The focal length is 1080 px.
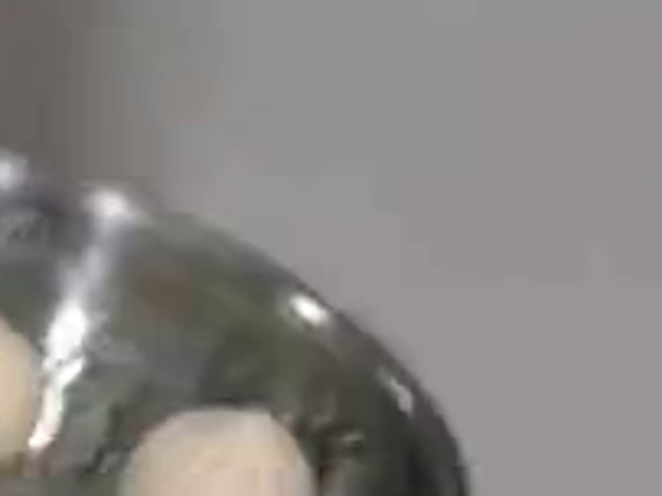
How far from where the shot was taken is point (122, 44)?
1.17 m

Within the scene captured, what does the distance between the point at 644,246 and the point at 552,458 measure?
13.8cm

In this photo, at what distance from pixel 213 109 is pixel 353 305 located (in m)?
0.28

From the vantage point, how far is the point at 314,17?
87.6cm

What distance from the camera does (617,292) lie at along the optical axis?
586mm

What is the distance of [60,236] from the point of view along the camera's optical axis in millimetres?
498

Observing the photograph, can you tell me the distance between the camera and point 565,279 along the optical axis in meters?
0.63

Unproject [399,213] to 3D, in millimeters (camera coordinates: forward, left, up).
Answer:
(772, -51, 23)

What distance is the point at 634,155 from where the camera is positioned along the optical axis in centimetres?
58.5

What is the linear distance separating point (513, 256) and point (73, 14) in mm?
761

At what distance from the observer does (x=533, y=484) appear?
628 millimetres

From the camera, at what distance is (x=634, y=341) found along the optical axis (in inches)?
22.57

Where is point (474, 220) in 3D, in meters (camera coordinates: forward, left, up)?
(0.703, -0.095, 0.017)
